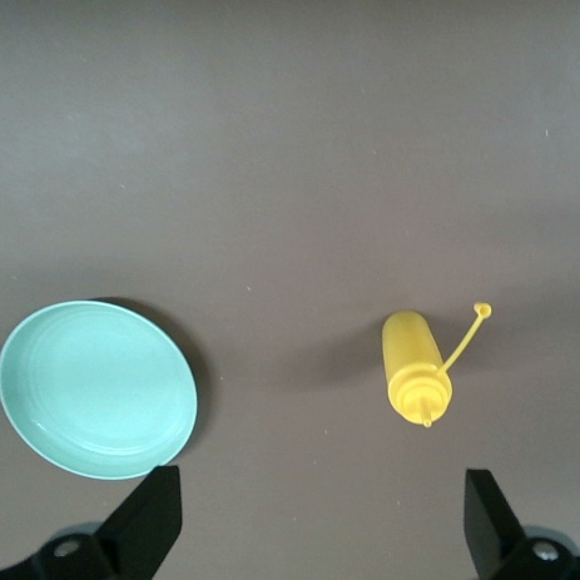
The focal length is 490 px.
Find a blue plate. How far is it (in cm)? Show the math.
Pixel: (98, 391)
Endpoints: (5, 343), (188, 435)
Size in the image = √((188 − 5)² + (435 − 343)²) = 205 px
True size ≈ 19.8 cm
Depth = focal length × true size / size in the image = 490 × 19.8 / 205 = 47.3 cm
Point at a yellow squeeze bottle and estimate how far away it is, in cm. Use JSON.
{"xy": [421, 388], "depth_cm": 34.8}
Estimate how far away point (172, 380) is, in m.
0.498
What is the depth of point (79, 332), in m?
0.484
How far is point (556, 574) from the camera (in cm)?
9.7
